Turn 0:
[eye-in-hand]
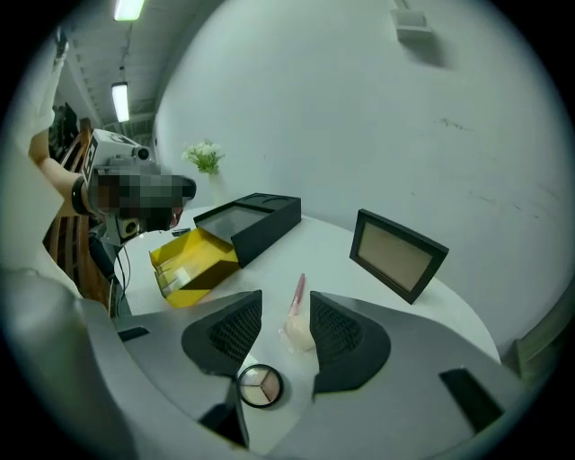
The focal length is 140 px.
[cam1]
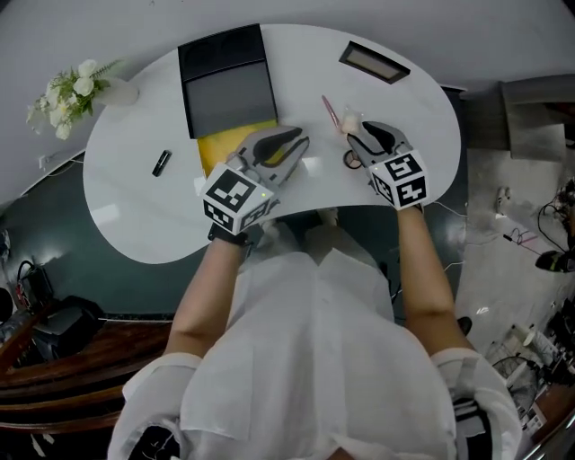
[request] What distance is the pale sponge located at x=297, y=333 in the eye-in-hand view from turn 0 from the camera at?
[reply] 15.6 cm.
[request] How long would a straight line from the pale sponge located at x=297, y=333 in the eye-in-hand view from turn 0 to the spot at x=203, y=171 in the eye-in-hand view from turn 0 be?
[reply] 62.1 cm.
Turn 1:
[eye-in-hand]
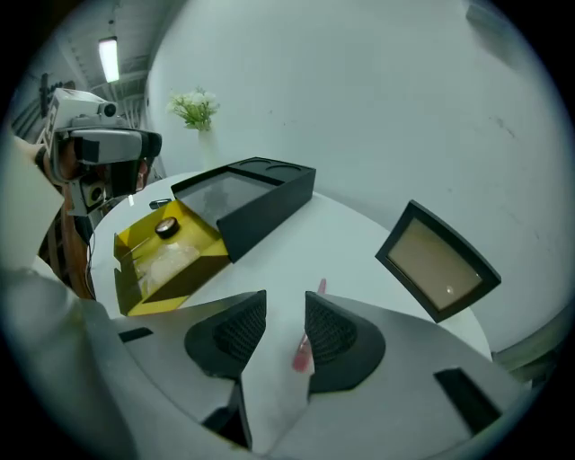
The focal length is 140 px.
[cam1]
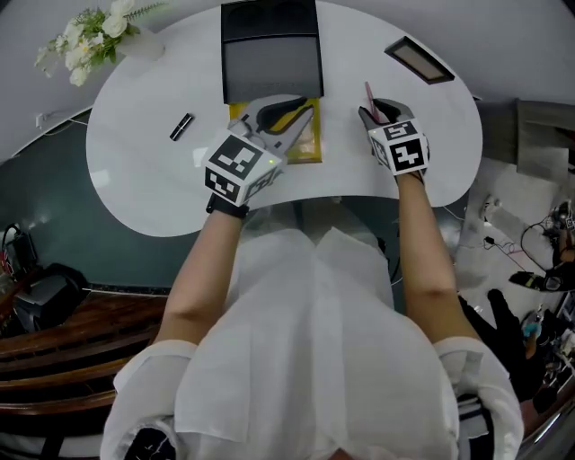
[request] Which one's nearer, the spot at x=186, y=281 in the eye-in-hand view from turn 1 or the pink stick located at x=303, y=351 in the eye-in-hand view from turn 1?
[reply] The pink stick located at x=303, y=351 in the eye-in-hand view from turn 1.
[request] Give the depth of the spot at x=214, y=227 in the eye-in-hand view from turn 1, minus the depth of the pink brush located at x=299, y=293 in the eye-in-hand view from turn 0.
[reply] -5.3 cm.
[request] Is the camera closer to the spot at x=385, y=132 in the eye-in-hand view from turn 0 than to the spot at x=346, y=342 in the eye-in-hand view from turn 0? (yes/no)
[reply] No.
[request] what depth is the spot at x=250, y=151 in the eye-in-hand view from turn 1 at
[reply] 46.9 cm.
